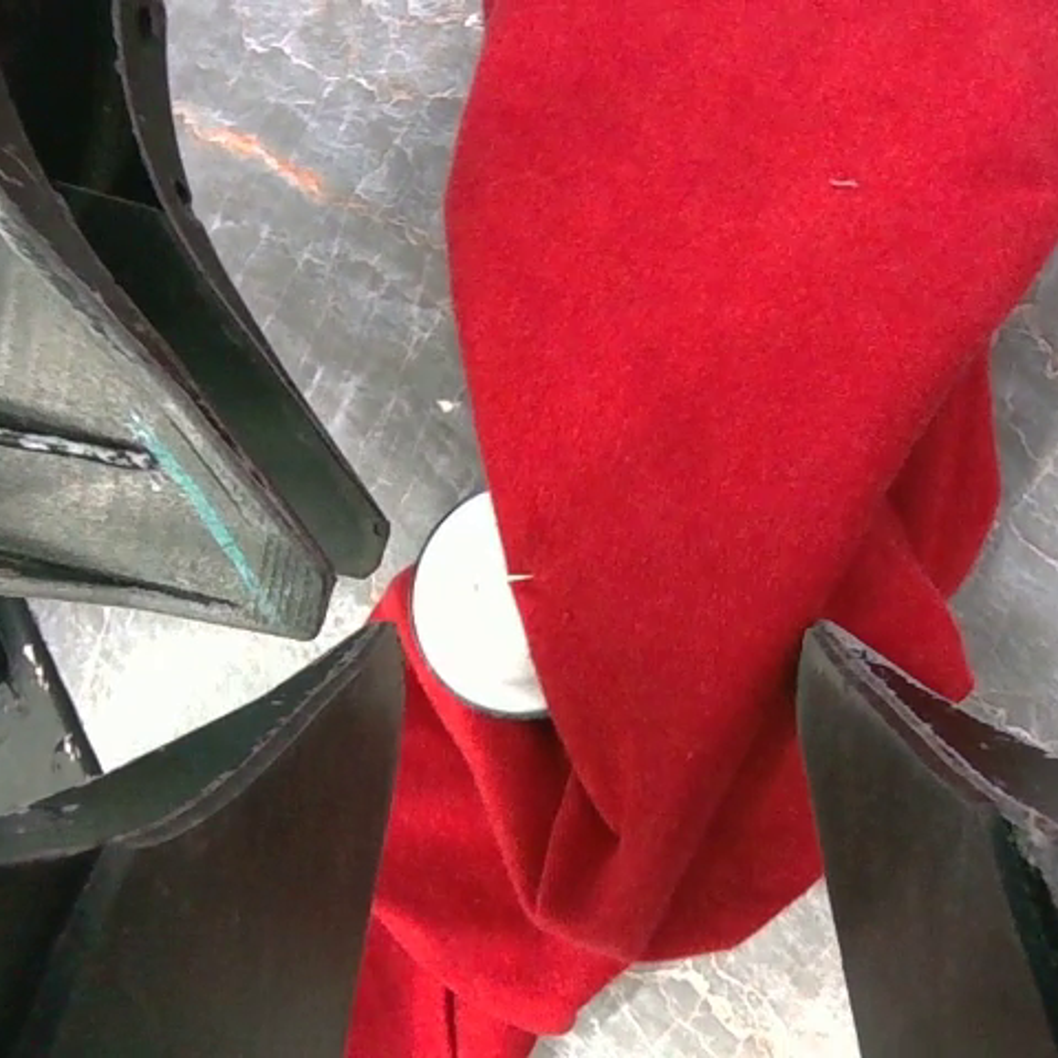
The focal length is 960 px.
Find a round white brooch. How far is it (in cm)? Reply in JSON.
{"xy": [477, 640], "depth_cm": 16.9}
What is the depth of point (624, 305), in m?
0.169
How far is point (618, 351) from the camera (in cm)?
16.7
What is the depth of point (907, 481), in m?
0.174
